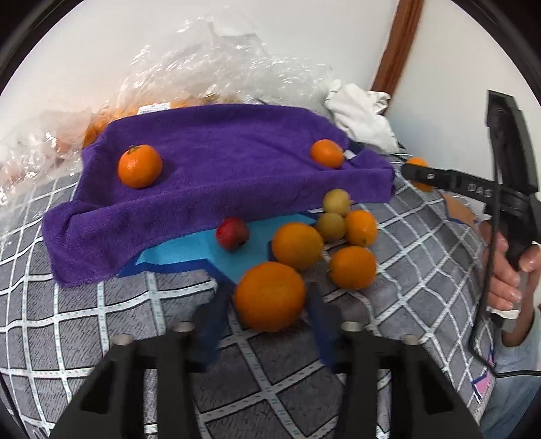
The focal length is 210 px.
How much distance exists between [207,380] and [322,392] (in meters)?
0.065

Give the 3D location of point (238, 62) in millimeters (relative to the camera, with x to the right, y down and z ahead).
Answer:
(-59, -338, 305)

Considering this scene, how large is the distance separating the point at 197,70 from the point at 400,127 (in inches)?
23.73

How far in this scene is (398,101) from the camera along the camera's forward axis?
18.35 inches

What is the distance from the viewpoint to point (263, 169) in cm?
21.8

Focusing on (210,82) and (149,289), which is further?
(210,82)

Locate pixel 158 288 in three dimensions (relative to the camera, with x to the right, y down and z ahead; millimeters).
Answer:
(-70, 35, 116)

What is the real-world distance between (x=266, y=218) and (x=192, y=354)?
4.98 inches

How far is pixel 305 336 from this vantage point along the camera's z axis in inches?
4.45

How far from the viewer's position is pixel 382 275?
0.155 m

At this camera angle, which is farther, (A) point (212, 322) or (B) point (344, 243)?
(B) point (344, 243)

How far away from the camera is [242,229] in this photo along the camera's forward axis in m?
0.141

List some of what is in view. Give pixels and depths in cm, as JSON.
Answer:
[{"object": "red fruit", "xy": [232, 233], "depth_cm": 13.7}, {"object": "large orange", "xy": [271, 296], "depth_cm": 9.8}, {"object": "towel", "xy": [216, 176], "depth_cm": 19.7}]

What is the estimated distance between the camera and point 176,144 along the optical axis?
0.749ft

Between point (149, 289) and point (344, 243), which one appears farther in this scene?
point (344, 243)

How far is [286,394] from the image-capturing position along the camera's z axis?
8.8cm

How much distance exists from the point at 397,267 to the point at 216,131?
0.282 metres

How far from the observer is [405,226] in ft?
0.674
